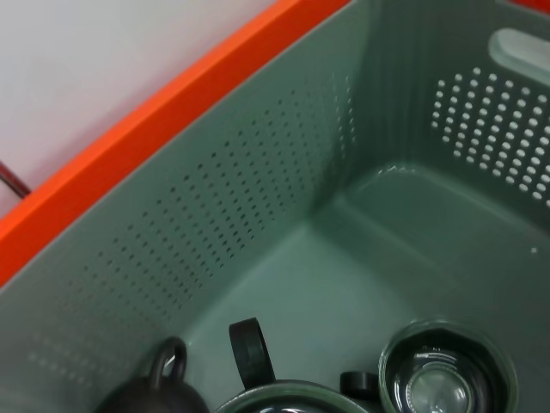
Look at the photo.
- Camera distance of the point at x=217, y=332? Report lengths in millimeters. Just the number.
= 384
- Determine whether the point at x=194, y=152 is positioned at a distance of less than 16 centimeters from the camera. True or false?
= False.
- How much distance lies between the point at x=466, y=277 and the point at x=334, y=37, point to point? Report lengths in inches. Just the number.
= 7.5
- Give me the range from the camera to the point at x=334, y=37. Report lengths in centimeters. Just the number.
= 29.9
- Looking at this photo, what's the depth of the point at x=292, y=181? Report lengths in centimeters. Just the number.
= 36.7
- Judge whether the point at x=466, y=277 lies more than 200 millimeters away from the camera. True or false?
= True.
